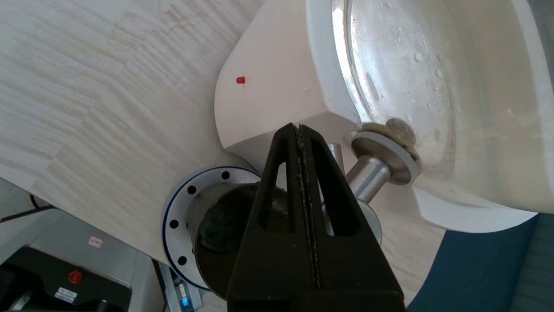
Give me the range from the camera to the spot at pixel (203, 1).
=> 34.6 centimetres
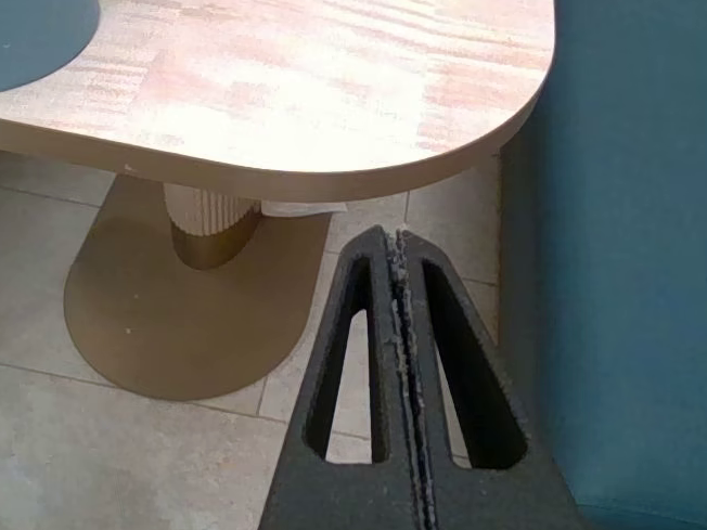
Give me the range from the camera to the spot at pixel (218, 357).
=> 104.2 centimetres
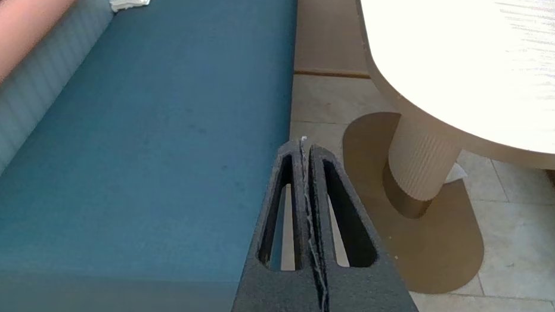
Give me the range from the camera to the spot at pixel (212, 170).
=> 72.4 centimetres
